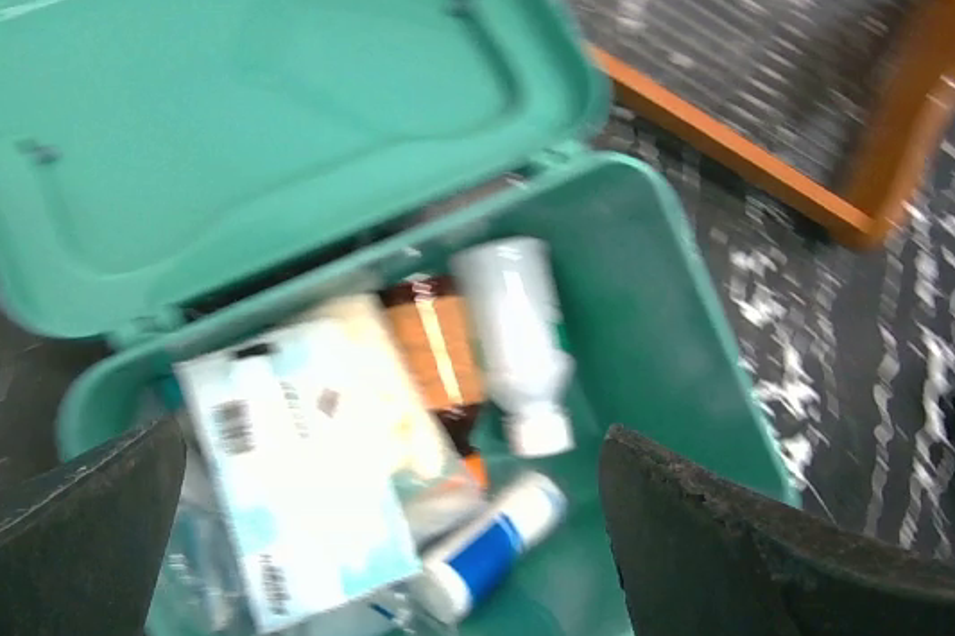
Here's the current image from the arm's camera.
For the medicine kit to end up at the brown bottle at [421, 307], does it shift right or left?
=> right
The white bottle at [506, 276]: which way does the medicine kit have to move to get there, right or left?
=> right
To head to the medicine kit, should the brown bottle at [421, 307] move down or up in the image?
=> up
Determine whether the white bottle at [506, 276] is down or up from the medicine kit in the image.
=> down
